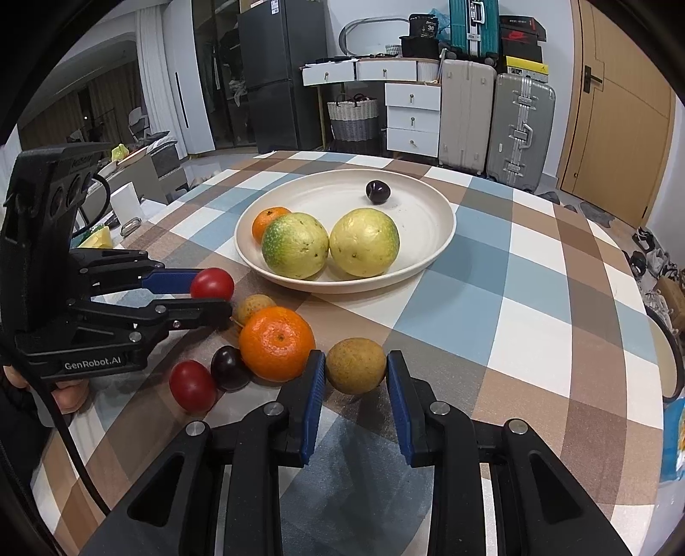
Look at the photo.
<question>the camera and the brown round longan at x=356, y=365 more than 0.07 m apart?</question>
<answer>yes</answer>
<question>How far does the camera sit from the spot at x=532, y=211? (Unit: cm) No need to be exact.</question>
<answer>Depth: 30 cm.</answer>
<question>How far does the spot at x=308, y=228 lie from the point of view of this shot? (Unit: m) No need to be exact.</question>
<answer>0.18 m, roughly.</answer>
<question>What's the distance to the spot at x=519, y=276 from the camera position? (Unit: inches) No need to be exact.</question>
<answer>That's 8 in.</answer>
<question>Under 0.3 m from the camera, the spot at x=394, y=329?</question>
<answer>yes</answer>
